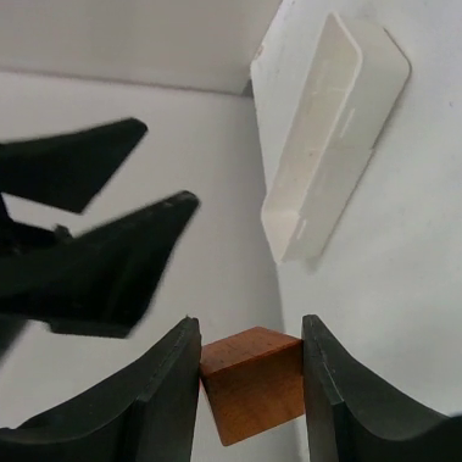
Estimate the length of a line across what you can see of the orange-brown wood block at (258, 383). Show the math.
Physical size: about 3.1 cm
Edges: (242, 333), (273, 427)
Size in pixels = sqrt((273 - 242)^2 + (427 - 333)^2) = 99 px
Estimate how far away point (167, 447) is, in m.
0.095
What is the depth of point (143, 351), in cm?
78.8
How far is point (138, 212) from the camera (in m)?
0.238
